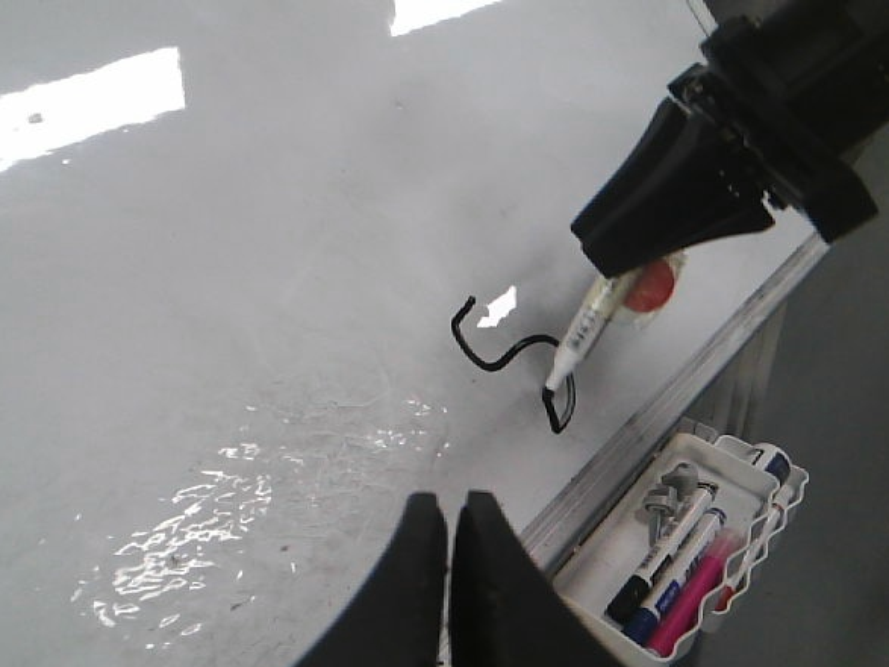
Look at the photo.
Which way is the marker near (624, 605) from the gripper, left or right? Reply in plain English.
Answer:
My answer: right.
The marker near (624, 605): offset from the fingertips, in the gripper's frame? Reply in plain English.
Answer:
It's 12.0 cm to the right, 26.8 cm down and 30.1 cm forward in the gripper's frame.
